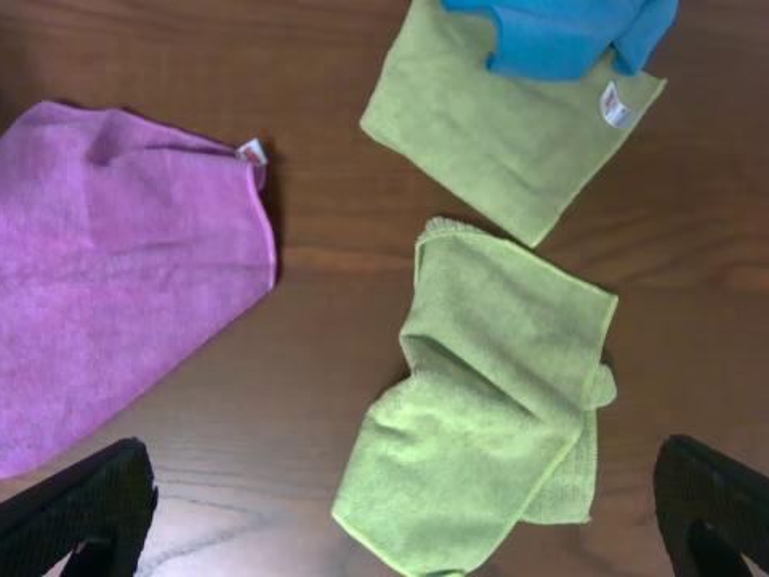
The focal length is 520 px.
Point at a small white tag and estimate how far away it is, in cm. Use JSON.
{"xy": [619, 114], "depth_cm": 41.7}
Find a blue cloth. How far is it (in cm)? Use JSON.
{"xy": [555, 32], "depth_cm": 37.9}
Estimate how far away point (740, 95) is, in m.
0.43
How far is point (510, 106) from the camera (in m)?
0.41
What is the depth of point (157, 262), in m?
0.39
